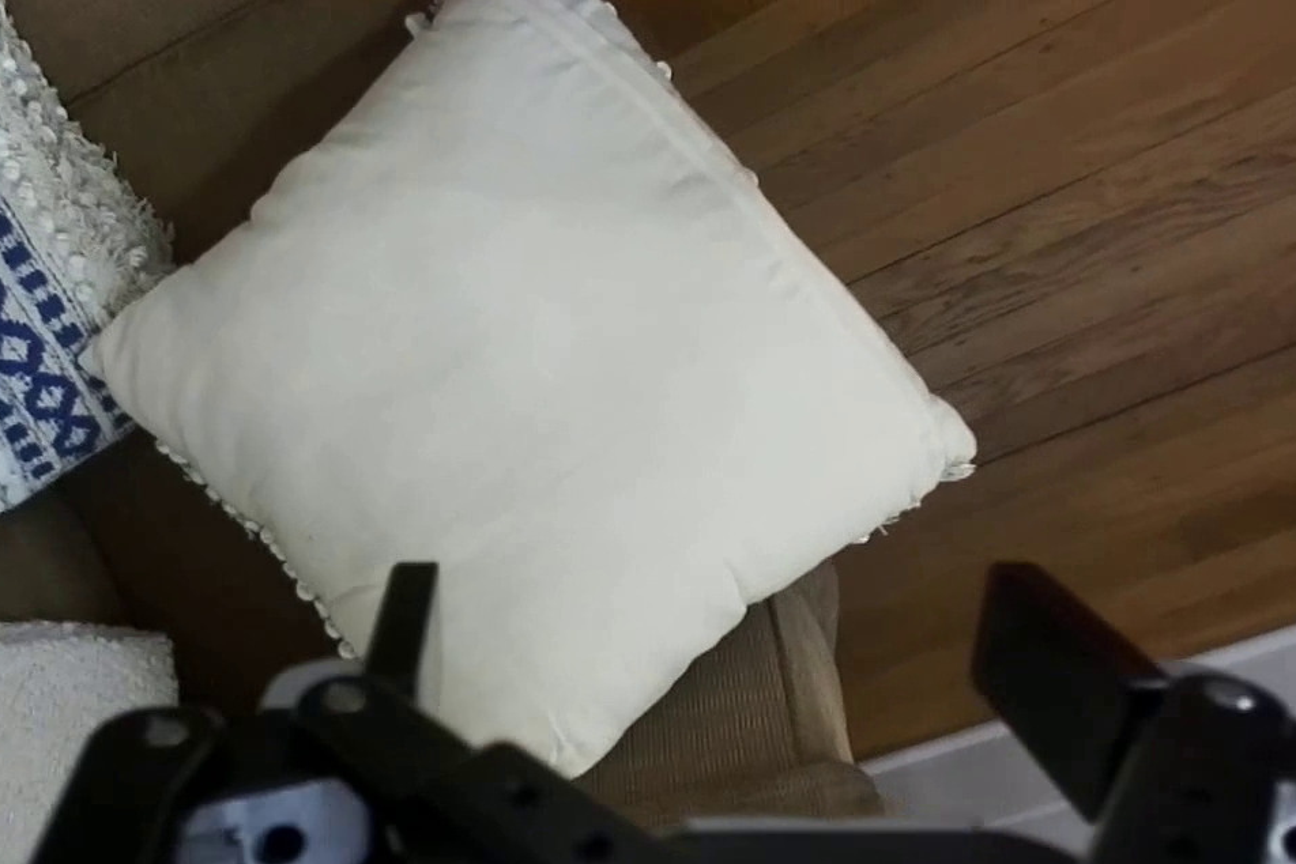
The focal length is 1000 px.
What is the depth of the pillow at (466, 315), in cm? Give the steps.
Actual size ≈ 41.5 cm
Endpoints: (311, 152), (745, 607)
Apparent size = √((745 - 311)² + (607 - 152)²) = 629 px
Distance = focal length × actual size / apparent size = 1000 × 41.5 / 629 = 66.0 cm
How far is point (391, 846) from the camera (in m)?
0.100
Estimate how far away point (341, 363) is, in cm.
62.0
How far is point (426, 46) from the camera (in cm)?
65.7
